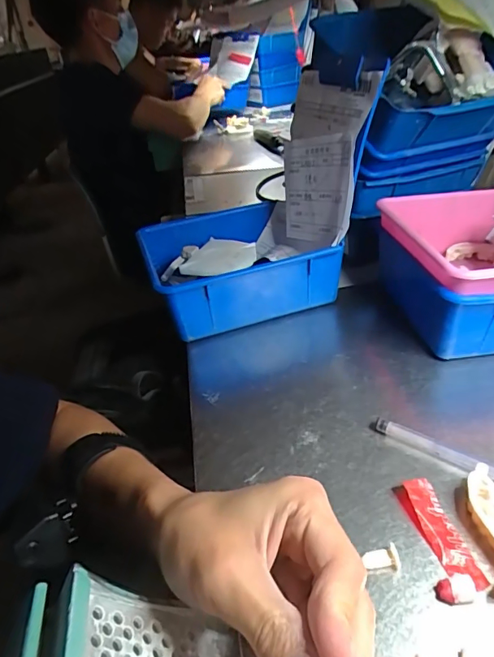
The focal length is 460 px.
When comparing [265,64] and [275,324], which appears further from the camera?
[265,64]

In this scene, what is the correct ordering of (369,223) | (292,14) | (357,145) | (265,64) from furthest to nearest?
(265,64), (292,14), (369,223), (357,145)

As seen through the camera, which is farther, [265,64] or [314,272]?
[265,64]

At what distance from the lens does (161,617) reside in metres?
0.205

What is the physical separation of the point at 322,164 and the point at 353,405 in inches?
8.81

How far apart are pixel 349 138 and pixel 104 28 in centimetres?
89.1

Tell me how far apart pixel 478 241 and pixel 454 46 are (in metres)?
0.186

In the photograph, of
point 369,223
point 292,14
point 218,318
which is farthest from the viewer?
point 292,14

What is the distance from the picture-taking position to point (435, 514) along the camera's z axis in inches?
10.16

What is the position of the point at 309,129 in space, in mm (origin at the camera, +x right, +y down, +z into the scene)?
(63, -199, 460)

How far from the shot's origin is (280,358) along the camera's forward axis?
39.3cm

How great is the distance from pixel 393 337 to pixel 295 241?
0.486ft

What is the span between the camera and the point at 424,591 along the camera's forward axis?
0.229 meters

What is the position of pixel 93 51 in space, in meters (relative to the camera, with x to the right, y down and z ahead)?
(-0.363, -0.655, 1.089)

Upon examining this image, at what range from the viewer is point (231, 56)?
4.500ft

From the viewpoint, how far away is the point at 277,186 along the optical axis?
2.463ft

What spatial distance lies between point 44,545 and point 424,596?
21.8 cm

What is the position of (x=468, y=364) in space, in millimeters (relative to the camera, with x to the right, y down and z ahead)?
(176, 29, 367)

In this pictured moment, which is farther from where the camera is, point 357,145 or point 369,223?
point 369,223

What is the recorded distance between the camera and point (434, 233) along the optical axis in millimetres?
453

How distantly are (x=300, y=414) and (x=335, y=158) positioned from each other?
0.226m

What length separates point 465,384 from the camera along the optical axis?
1.142ft

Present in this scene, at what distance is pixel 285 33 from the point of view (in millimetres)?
1263
